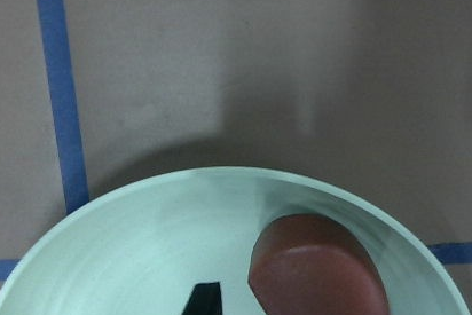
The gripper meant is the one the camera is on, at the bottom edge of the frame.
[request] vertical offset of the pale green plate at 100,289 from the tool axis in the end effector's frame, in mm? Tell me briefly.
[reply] You'd move 22mm down.
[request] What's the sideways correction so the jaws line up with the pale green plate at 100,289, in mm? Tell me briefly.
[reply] Around 100mm left.
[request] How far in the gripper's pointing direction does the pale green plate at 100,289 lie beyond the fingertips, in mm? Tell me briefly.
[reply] 56mm forward.
